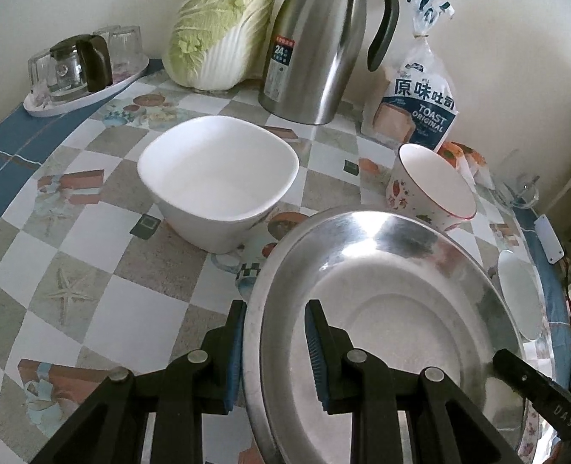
estimated depth of point (x=482, y=140) (m): 0.443
estimated depth of point (x=130, y=209) (m): 0.205
point (x=103, y=211) to point (x=93, y=285) dist (m): 0.073
